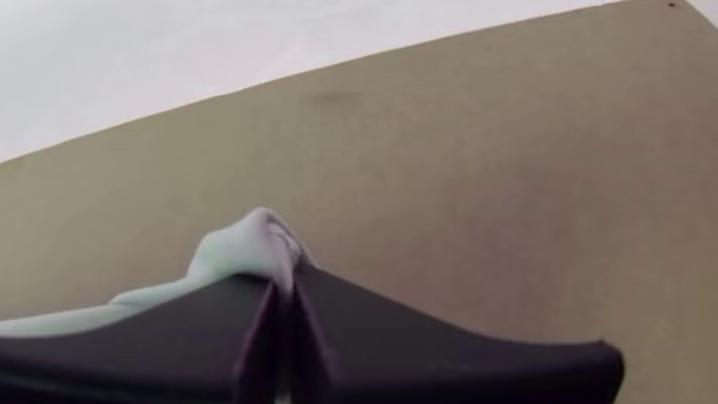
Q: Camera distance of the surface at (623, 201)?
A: 22.0 cm
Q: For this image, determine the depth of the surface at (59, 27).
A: 30.5 cm
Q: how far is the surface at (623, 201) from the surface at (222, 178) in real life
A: 23.0 cm
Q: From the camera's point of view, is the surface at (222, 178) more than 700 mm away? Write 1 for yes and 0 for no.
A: 0
